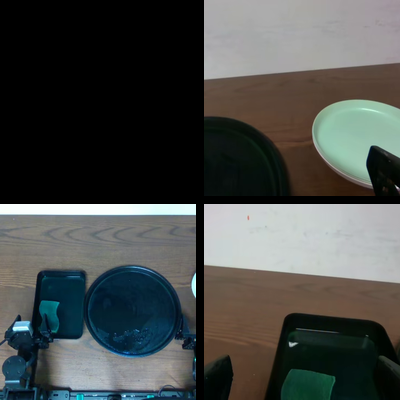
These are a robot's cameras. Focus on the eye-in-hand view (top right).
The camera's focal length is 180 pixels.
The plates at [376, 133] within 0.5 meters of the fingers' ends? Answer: Yes.
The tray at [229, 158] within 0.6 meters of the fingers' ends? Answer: Yes.
